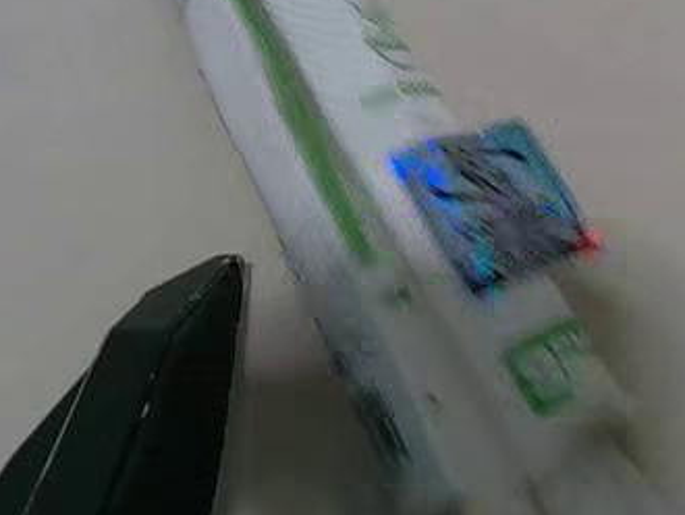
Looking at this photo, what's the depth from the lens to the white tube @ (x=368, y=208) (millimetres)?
109
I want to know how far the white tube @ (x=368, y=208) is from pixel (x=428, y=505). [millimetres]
37
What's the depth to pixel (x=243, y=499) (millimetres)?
111
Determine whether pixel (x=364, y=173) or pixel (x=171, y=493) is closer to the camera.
pixel (x=171, y=493)
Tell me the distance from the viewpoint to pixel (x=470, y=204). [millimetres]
107
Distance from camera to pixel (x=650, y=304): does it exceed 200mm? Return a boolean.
false
